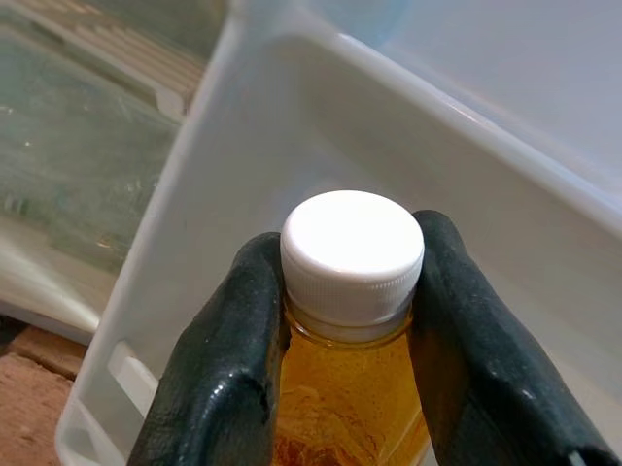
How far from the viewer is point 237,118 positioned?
0.546ft

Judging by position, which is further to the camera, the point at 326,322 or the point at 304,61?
the point at 304,61

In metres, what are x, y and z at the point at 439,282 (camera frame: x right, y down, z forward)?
(0.023, 0.010, 0.069)

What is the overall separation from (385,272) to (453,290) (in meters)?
0.01

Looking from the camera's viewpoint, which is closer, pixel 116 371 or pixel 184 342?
pixel 184 342

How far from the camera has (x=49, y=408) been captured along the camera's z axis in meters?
0.37

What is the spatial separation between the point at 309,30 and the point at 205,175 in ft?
0.25

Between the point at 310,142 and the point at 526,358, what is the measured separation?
0.12 m

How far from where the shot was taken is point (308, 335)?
0.08m

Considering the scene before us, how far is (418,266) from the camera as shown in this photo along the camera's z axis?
7.2 cm

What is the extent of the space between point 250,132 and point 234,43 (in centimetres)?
3.5

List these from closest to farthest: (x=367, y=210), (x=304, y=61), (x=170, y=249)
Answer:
(x=367, y=210), (x=304, y=61), (x=170, y=249)

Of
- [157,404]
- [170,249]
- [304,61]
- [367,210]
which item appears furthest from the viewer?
[170,249]

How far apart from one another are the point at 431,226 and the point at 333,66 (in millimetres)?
84

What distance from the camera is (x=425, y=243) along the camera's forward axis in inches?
3.13

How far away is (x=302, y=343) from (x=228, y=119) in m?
0.12

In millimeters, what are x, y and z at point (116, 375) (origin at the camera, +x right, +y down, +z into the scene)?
(-110, 84, 223)

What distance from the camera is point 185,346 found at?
0.06 metres

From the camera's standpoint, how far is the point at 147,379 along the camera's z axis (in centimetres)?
21.8

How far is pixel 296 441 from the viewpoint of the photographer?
0.10m

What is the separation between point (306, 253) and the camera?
7.1 cm

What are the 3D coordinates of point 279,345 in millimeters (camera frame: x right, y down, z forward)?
(-6, 21, 71)

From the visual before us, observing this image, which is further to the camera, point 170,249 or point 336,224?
point 170,249
